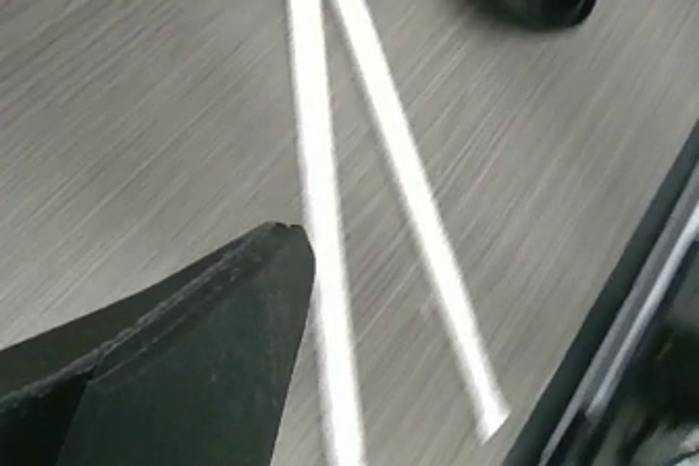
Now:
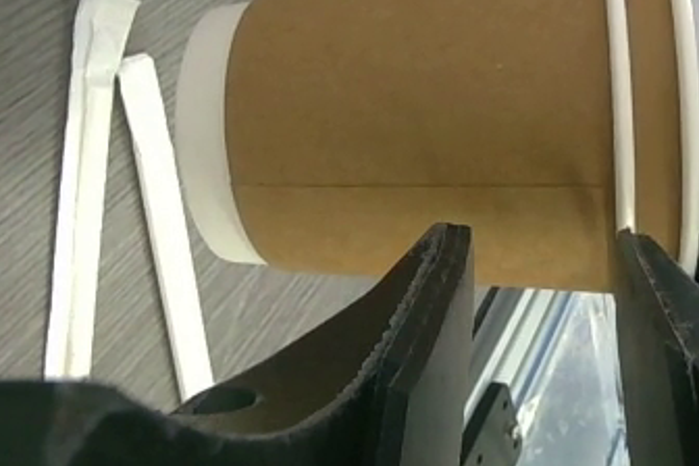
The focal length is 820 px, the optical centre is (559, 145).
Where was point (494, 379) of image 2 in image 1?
[697, 237]
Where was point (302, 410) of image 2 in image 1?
on the gripper
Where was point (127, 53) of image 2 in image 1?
out of view
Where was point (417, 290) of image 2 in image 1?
on the gripper
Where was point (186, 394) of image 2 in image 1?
[407, 195]
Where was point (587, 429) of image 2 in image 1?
out of view
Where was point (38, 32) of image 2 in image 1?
out of view
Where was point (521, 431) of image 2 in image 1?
out of view
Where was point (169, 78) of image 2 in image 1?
out of view
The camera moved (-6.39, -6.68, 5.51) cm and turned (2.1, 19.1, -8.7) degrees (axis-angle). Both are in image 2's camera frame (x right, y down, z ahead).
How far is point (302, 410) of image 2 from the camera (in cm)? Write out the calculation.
Same point in image 1: it moves with the camera, so can't triangulate
Estimated depth ≈ 6.8 cm
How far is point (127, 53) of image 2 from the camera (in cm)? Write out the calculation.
Same point in image 1: out of view, so can't triangulate
Estimated depth ≈ 23.9 cm
